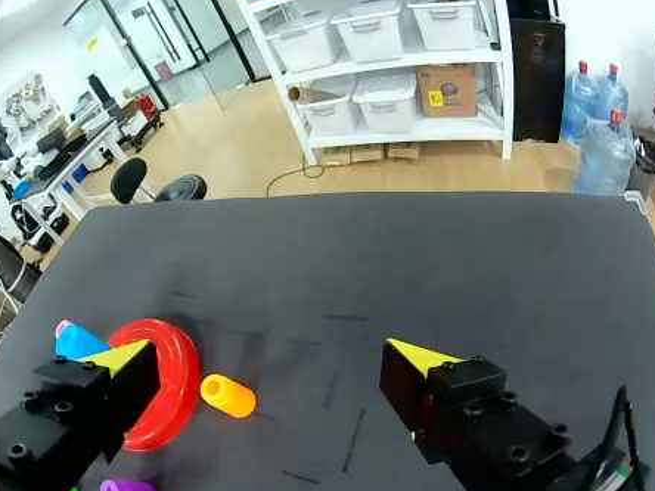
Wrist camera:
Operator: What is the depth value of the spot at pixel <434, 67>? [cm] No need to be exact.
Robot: The depth is 122 cm.
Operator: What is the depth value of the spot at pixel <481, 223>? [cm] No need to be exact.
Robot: The depth is 33 cm.
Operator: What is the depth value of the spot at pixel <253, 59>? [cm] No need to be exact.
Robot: The depth is 299 cm.
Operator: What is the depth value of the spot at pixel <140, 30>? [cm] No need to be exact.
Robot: The depth is 279 cm.
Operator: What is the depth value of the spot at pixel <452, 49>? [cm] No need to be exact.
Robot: The depth is 104 cm.
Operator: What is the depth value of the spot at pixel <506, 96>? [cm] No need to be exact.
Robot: The depth is 111 cm.
